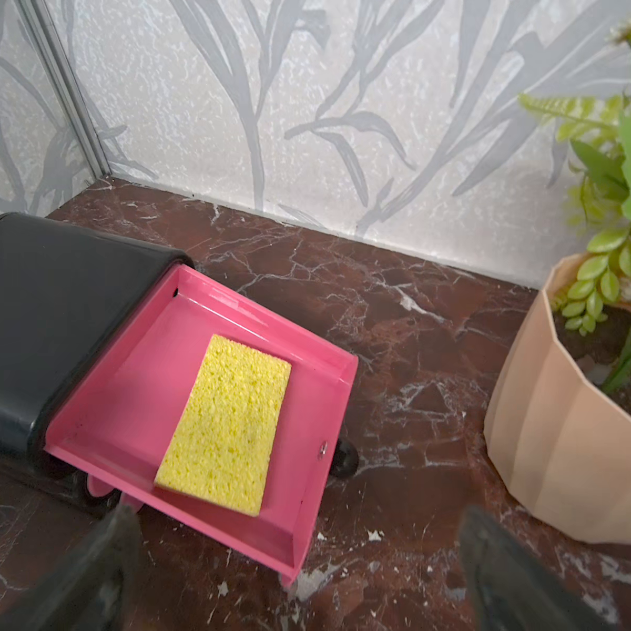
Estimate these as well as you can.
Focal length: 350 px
Would moving the gripper 3.5 inches in its pointing direction leave it still before the paler flat sponge at (225, 431)? Answer yes or no. Answer: yes
Relative to my gripper, is the paler flat sponge at (225, 431) on the left or the right? Answer: left
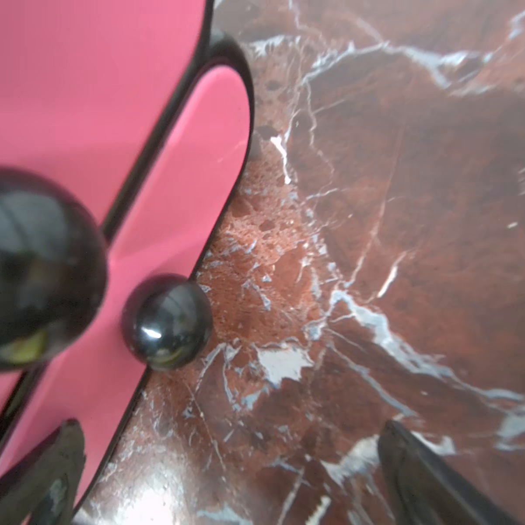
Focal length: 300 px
Would moving the gripper 1 inch in its pointing direction leave it still before the black knobs at (168, 320)? Answer yes or no. Answer: no
Relative to my gripper, is the black knobs at (168, 320) on the left or the right? Answer: left
